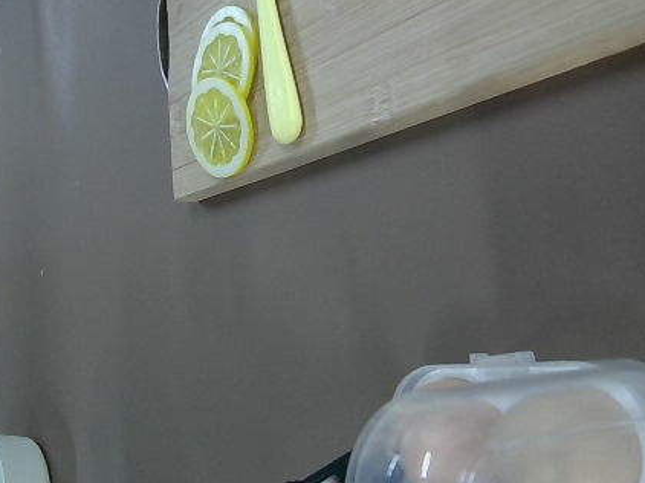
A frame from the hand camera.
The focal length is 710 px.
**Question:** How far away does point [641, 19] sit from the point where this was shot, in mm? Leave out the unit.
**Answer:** 240

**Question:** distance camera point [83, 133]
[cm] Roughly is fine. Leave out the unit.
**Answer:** 61

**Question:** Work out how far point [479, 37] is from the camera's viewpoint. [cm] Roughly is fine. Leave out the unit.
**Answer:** 29

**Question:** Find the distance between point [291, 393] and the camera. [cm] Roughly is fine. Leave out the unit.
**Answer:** 39

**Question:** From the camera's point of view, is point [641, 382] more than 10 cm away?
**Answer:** Yep

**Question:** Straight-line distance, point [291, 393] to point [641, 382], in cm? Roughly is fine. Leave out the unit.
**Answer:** 20

